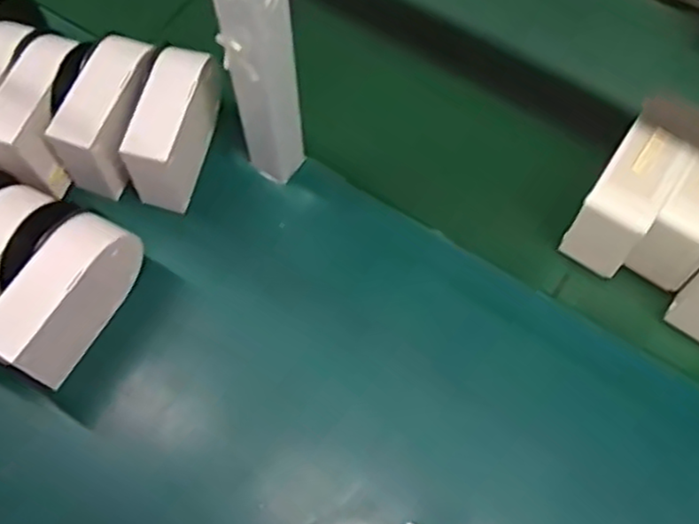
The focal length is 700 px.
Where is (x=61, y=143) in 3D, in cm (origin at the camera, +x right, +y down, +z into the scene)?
(-23.6, -9.7, 57.8)

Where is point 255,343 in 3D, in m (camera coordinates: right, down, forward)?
(-0.084, 0.073, 0.628)

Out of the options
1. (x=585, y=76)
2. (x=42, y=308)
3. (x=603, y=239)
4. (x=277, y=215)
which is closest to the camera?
(x=42, y=308)

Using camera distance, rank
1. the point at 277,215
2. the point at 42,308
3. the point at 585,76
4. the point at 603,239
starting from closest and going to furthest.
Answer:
the point at 42,308 < the point at 603,239 < the point at 277,215 < the point at 585,76

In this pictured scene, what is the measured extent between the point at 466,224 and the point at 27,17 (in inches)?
20.66

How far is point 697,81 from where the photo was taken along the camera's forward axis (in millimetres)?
774

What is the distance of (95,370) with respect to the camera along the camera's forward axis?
0.608 metres

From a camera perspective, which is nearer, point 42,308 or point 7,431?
point 42,308

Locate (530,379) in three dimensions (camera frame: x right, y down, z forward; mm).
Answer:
(170, 110, 656)

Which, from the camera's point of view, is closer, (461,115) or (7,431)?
(7,431)

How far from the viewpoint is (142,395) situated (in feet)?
1.967

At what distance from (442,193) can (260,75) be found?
0.364 metres

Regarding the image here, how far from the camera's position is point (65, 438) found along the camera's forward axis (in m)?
0.586

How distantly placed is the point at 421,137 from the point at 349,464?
38.2 centimetres

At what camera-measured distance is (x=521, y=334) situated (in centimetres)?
64.7

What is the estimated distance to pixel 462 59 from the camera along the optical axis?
2.552ft

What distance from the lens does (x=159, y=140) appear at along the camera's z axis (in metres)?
0.580

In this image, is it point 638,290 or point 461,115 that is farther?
point 461,115

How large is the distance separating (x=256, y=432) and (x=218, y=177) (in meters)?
0.244

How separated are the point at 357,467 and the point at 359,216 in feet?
0.758

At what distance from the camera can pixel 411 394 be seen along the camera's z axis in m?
0.653

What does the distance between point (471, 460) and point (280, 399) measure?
7.56 inches

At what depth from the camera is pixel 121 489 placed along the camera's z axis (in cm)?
57.1
